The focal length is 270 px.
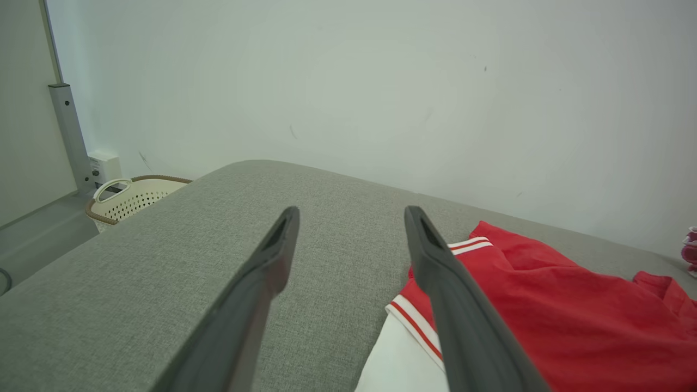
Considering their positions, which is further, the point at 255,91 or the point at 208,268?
the point at 255,91

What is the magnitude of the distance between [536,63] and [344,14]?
380 millimetres

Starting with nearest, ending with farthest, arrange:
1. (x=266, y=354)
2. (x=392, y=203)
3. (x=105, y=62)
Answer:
(x=266, y=354), (x=392, y=203), (x=105, y=62)

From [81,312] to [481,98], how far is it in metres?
0.641

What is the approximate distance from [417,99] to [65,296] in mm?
578

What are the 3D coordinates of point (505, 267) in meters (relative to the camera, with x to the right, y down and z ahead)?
(0.136, 0.067, 0.224)

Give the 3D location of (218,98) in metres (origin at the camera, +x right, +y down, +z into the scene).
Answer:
(-0.300, -0.214, 0.620)

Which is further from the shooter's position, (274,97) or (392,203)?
(274,97)

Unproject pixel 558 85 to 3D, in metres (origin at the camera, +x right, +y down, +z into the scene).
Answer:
(0.410, -0.200, 0.496)

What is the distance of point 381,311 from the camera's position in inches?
8.67

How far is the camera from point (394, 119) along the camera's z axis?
0.570 metres

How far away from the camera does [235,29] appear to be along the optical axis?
558 millimetres

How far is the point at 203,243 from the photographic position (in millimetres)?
264

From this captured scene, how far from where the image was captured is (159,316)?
194 mm

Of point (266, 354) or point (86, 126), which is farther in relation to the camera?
point (86, 126)

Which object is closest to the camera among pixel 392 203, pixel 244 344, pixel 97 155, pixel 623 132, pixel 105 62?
pixel 244 344

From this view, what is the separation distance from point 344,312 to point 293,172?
0.287m

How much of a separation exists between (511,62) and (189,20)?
677 millimetres

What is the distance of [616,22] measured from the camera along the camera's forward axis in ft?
1.454

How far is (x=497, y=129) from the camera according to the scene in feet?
1.784

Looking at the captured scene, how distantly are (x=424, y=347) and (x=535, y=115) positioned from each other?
1.754 ft

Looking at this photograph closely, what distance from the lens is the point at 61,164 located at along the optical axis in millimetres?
644

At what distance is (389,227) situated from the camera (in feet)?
1.072
